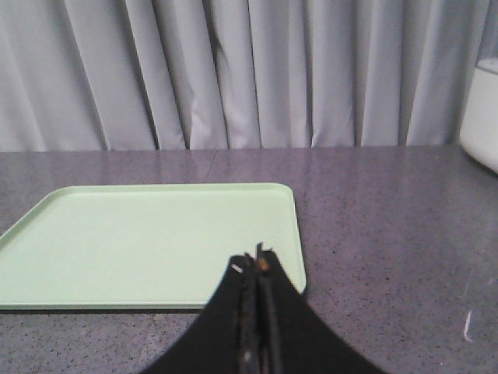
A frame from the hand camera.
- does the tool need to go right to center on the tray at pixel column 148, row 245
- no
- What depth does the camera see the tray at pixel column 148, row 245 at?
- Somewhere near 48 cm.
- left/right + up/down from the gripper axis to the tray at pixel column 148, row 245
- You'd move 13 cm to the left and 17 cm down.
